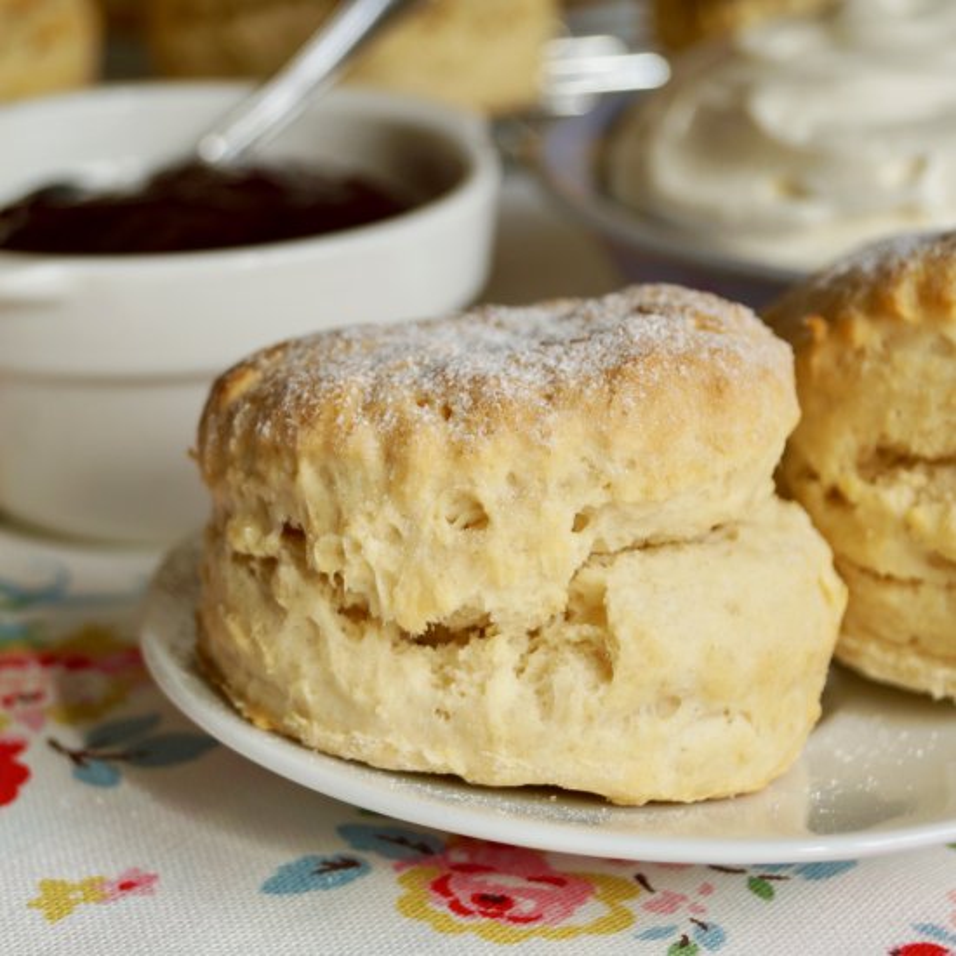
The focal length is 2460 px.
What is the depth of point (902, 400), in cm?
27.8
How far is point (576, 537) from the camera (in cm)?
25.6
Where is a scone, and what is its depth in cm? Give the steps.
Pixel: (522, 548)
Opposite edges: (214, 511), (840, 584)
Apparent size = √((840 − 214)² + (584 − 511)²) = 630 px
Actual size ≈ 6.6 cm
Distance from the camera = focal length × actual size / apparent size = 2460 × 6.6 / 630 = 25.8 cm
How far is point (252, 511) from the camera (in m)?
0.269
